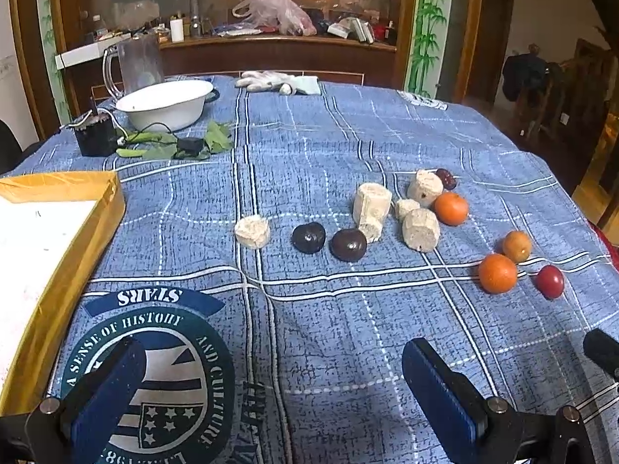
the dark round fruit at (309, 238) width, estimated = 1.0 inches
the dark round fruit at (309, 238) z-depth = 9.1 inches
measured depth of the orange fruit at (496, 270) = 7.7 inches
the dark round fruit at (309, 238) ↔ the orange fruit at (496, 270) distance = 6.1 inches
